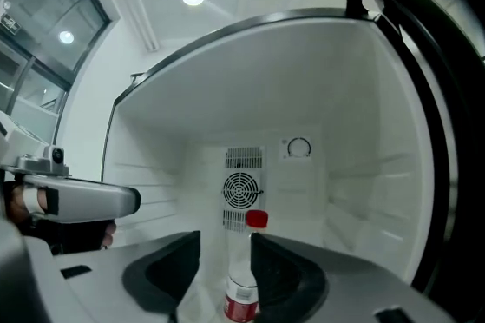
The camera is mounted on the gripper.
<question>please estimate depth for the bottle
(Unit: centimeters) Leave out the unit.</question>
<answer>26</answer>
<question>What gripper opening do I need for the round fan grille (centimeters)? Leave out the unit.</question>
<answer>8</answer>
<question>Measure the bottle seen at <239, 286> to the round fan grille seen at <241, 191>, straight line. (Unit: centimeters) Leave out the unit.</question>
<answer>25</answer>
